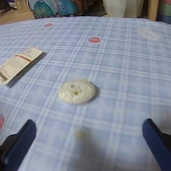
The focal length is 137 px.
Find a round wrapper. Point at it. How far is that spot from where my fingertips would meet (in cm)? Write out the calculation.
Where the fingertips would meet: pixel (91, 121), depth: about 12.9 cm
Round wrapper: pixel (77, 91), depth: about 19.3 cm
Ahead = object depth - fingertip depth = 19.3 - 12.9 = 6.4 cm
Right of the fingertips: about -1.8 cm
Down from the fingertips: about -2.5 cm
Distance = sqrt(ahead^2 + right^2 + down^2) = sqrt(6.4^2 + (-1.8)^2 + (-2.5)^2) = 7.1 cm
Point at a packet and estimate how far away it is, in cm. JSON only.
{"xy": [17, 65], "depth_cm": 24.7}
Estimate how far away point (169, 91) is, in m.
0.19
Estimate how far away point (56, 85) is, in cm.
22.1
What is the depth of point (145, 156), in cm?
13.7
